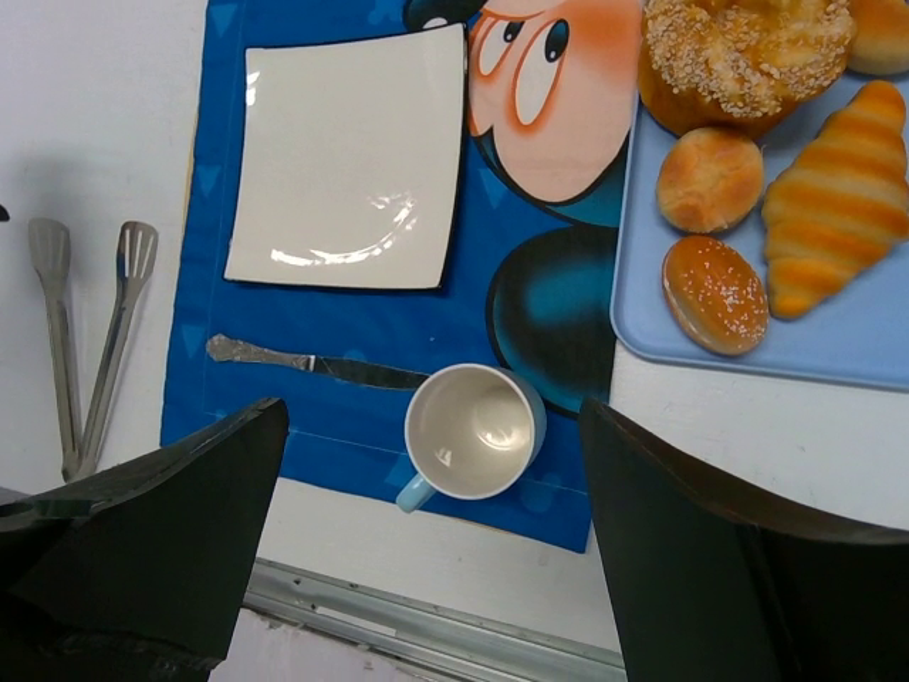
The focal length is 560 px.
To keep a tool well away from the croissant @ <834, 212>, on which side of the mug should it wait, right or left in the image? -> left
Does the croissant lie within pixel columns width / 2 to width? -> yes
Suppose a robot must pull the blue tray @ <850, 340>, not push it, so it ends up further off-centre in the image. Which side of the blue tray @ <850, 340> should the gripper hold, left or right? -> right
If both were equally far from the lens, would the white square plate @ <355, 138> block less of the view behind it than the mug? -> no
